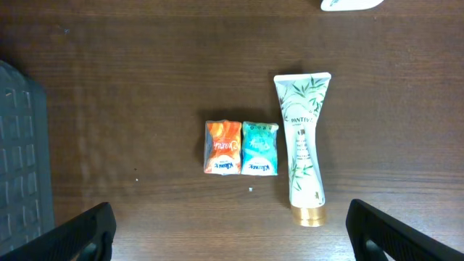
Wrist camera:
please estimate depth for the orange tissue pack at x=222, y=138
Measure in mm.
327 mm
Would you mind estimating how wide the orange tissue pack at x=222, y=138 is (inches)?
2.0 in
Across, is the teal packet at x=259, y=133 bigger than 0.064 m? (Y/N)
N
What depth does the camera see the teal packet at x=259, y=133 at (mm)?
325 mm
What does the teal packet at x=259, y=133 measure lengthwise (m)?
0.072 m
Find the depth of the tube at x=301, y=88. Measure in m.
0.323 m
